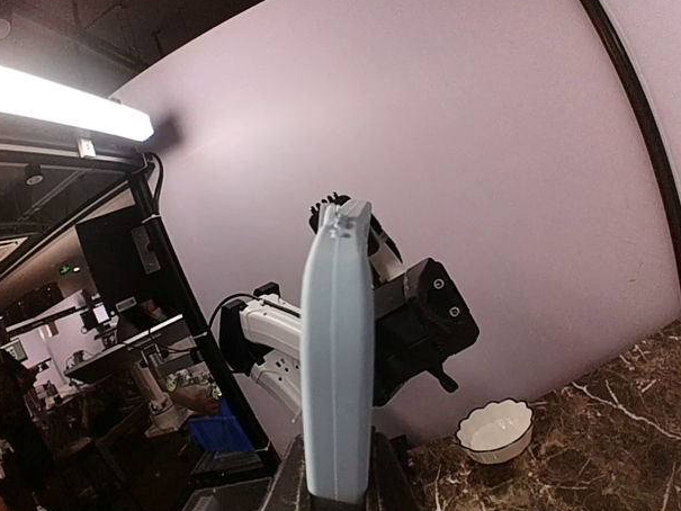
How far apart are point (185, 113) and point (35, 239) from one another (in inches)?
184.76

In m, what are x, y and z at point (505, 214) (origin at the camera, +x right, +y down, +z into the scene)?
(0.305, -0.075, 0.665)

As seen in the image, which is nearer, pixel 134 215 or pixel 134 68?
pixel 134 215

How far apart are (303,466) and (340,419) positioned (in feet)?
0.07

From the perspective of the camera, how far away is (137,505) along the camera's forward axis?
6.530 feet

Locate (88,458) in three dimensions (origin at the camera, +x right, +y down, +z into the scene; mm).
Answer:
(-1805, 1460, 2090)

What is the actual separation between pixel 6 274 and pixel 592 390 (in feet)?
19.21

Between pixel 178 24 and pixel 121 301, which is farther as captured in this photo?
pixel 178 24

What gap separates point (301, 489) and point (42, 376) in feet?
12.46

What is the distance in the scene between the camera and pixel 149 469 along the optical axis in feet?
8.44

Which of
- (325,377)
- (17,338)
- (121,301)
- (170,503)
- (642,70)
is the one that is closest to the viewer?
(325,377)

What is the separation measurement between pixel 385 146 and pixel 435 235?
7.20 inches

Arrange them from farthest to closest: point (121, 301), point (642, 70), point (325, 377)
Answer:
point (121, 301) → point (642, 70) → point (325, 377)

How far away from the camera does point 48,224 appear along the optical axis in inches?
145.49

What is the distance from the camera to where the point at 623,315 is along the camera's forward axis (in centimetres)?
65.7

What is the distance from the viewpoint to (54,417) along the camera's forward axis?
2.41m

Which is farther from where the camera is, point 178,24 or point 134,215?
point 178,24

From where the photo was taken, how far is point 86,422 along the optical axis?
2794 millimetres

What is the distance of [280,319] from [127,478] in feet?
10.34

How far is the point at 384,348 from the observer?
0.27 meters

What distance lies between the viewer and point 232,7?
2.69 metres

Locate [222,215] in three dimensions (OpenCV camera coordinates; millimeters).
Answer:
(-227, -77, 714)

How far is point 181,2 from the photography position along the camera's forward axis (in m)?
2.56
